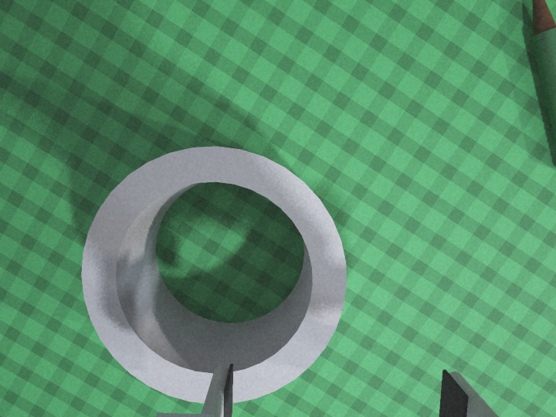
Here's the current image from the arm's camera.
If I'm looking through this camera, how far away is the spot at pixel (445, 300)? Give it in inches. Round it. 8 inches
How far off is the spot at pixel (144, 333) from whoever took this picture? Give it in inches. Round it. 6 inches
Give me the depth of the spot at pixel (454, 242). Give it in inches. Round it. 8 inches
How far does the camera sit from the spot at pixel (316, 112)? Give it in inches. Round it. 7 inches
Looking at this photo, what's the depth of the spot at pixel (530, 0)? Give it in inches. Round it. 7 inches
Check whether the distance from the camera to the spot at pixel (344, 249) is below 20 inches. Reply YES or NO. YES
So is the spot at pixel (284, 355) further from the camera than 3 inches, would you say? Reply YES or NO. YES
